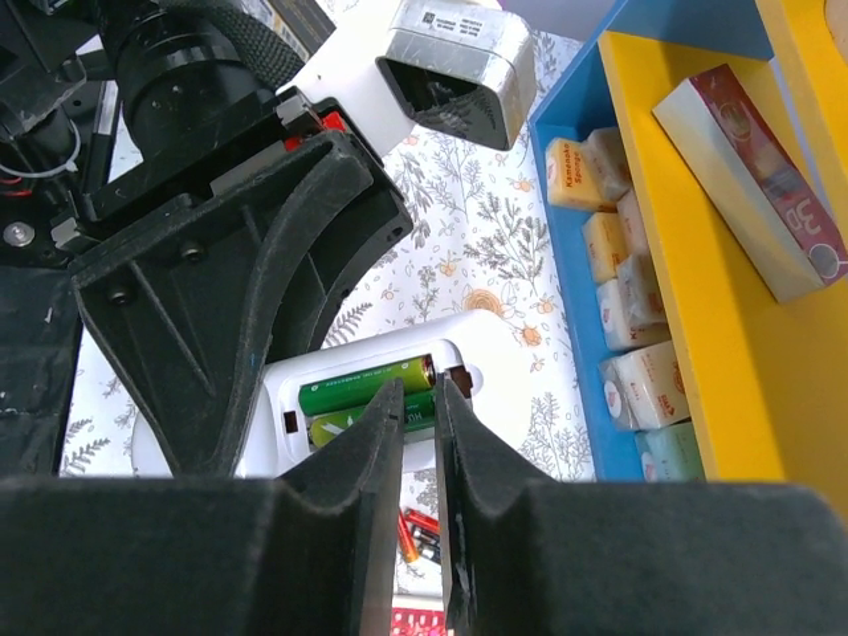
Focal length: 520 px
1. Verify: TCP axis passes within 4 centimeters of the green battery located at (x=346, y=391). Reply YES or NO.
YES
